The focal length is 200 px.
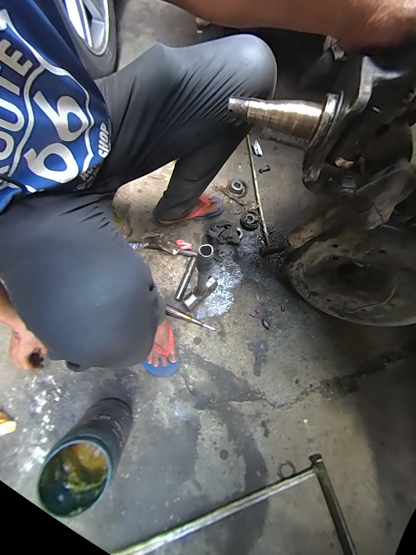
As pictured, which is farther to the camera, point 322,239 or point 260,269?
point 260,269

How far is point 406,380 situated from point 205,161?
0.879 meters

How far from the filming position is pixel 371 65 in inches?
8.84

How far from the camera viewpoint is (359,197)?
352 millimetres

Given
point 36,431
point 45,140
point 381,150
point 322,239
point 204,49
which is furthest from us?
point 36,431

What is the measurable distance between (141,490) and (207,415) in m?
0.228

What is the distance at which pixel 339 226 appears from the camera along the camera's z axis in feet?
1.371

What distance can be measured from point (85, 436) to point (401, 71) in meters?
0.733

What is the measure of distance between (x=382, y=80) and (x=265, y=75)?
8.10 inches

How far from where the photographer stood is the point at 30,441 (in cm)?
53.8

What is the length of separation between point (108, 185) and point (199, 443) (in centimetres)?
68.0

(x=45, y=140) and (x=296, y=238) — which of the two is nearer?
(x=45, y=140)

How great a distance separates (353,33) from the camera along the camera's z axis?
222 mm

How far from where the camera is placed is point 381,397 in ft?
1.935

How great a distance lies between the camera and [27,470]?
0.522 meters

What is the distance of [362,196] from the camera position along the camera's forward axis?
349 millimetres

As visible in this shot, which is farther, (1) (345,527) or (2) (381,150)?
(1) (345,527)

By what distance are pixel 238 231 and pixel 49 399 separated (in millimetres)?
786

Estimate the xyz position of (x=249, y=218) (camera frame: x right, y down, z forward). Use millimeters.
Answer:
(155, -220, 722)

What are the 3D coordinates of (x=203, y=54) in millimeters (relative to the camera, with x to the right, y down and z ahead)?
(-8, -386, 338)

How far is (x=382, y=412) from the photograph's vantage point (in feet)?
1.887

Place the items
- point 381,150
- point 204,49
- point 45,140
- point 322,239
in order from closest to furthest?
point 45,140 → point 381,150 → point 204,49 → point 322,239

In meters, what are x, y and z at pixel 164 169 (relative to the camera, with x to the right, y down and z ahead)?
(-0.178, -0.445, 0.805)
